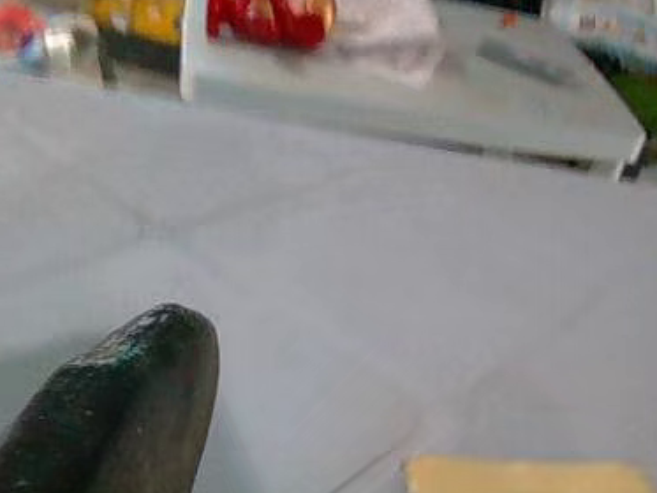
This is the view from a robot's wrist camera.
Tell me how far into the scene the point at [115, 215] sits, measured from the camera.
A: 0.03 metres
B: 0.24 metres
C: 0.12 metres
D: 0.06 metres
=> B
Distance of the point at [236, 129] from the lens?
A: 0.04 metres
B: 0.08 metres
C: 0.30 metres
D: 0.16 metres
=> C
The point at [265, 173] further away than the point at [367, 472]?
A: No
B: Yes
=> B
